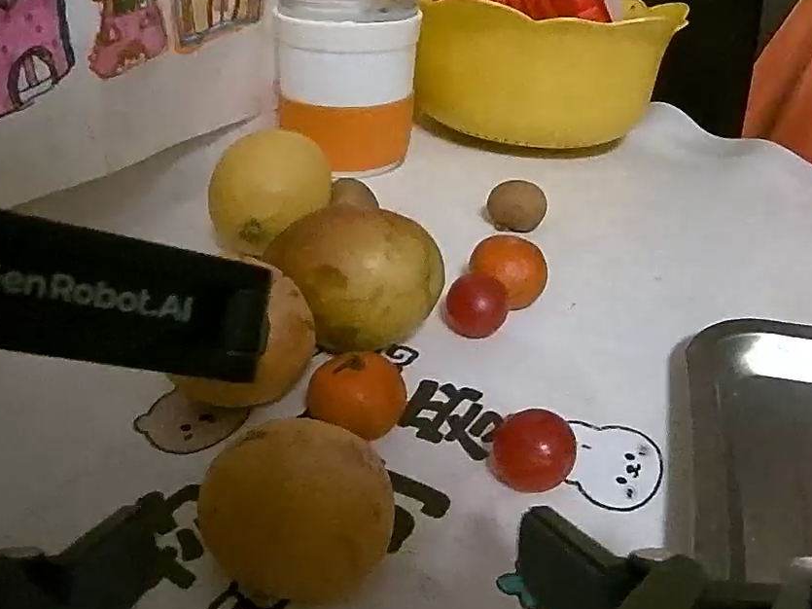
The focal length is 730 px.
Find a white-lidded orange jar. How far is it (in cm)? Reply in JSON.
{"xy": [346, 44], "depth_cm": 36.1}
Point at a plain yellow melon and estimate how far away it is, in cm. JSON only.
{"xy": [270, 180], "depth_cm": 30.1}
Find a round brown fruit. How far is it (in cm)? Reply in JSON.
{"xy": [298, 500], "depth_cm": 16.4}
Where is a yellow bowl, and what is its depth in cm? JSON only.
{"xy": [498, 75], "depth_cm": 40.2}
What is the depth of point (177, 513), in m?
0.200
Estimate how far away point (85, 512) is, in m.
0.199
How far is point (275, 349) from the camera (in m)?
0.219
